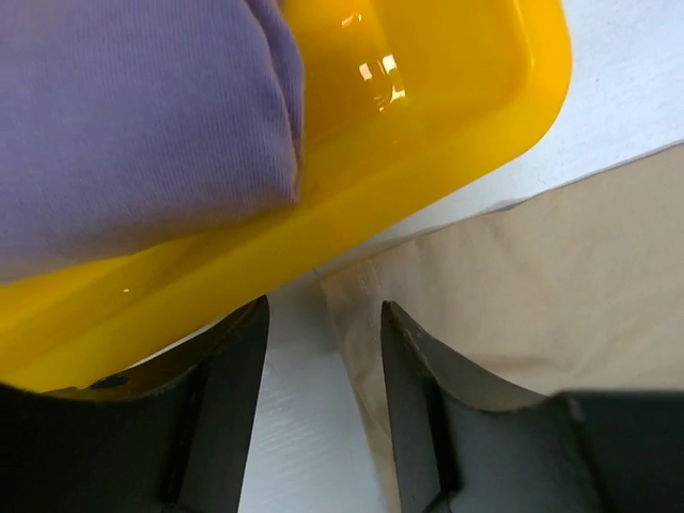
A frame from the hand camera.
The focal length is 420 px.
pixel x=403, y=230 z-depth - 0.160 meters.
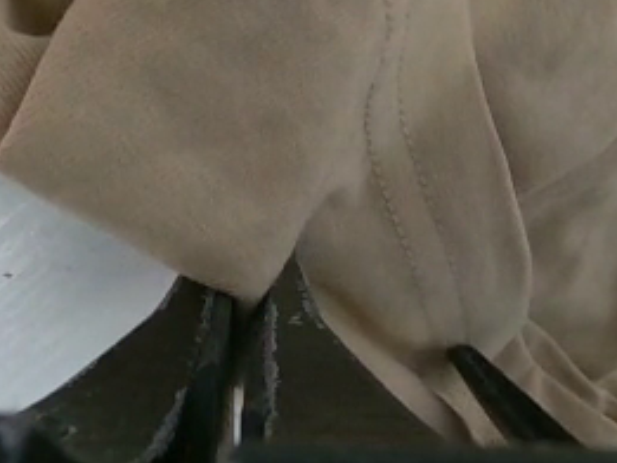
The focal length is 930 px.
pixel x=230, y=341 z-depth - 0.104 meters.
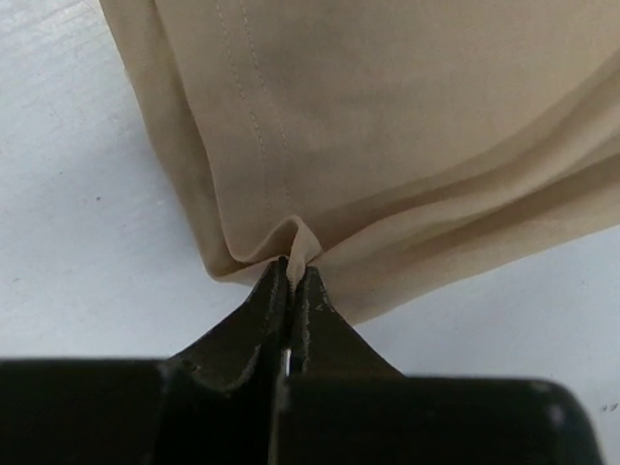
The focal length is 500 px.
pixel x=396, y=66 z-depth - 0.149 meters.
